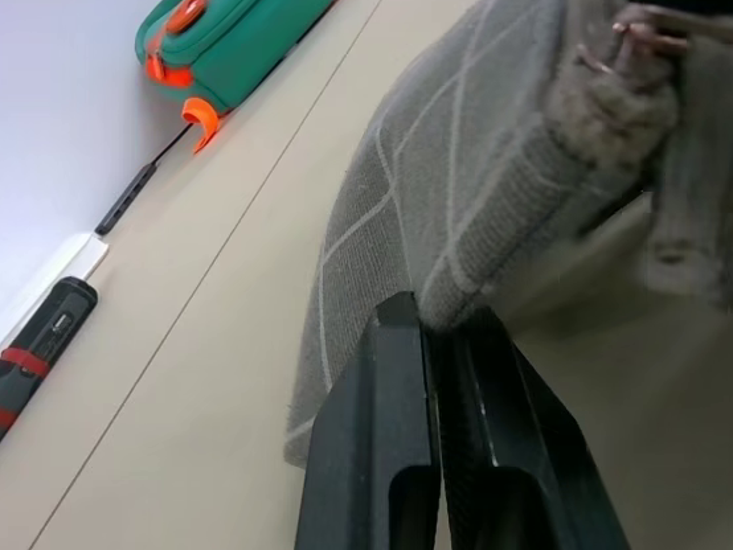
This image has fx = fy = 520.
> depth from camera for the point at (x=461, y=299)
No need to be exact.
About 7 cm
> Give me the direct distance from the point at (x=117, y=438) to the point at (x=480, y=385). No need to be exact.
About 26 cm
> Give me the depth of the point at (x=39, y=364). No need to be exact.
About 41 cm
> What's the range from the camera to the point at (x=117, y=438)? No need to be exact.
About 27 cm
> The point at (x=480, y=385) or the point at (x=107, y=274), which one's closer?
The point at (x=480, y=385)
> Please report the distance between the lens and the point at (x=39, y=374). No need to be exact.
About 41 cm
